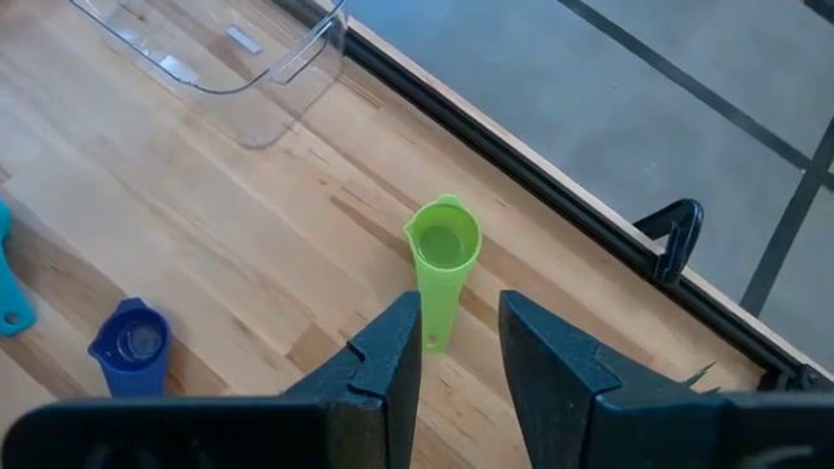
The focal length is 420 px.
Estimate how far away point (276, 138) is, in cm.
42.7
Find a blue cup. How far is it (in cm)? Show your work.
Pixel: (132, 344)
Opposite edges: (89, 347), (168, 347)
Apparent size = 168 − 89 = 79 px
Real size ≈ 5.9 cm
Distance from the camera = focal length × real size ÷ apparent size = 420 × 5.9 ÷ 79 = 31.4 cm
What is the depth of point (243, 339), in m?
0.37
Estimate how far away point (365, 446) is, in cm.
4.6
